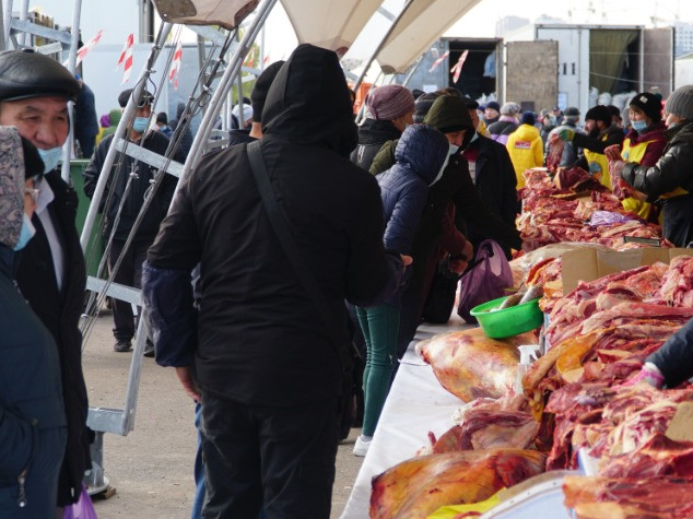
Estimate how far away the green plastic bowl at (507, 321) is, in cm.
577.0
